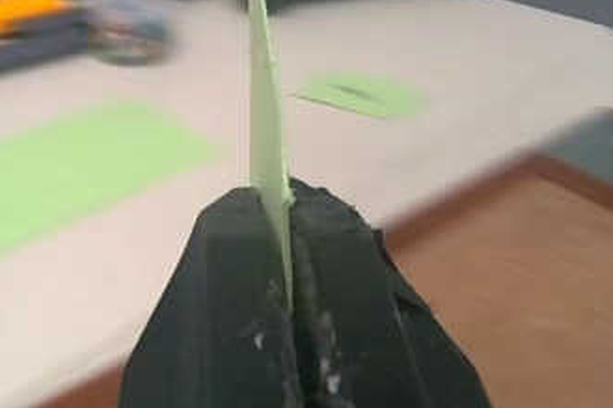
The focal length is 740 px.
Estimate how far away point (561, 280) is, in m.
0.312
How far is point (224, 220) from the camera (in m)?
0.082
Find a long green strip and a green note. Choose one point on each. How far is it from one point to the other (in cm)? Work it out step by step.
Long green strip: pixel (30, 190), depth ≈ 40.1 cm
Green note: pixel (382, 97), depth ≈ 50.6 cm
Offset in the image plane ≈ 22.5 cm
Depth offset = 50.6 - 40.1 = 10.5 cm
Distance = √(offset in the image plane² + depth offset²) = √(22.5² + 10.5²) = 24.8 cm
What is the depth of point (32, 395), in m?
0.272
